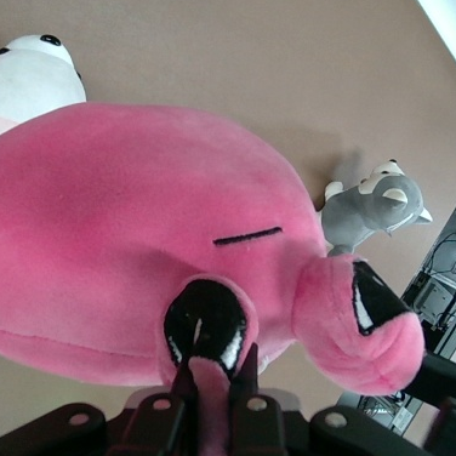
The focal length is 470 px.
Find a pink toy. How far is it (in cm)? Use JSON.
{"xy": [113, 244], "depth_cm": 16.8}
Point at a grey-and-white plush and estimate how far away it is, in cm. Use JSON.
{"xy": [387, 201], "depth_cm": 78.2}
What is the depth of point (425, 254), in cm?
124.8
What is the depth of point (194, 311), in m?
0.146
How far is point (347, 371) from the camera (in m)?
0.167
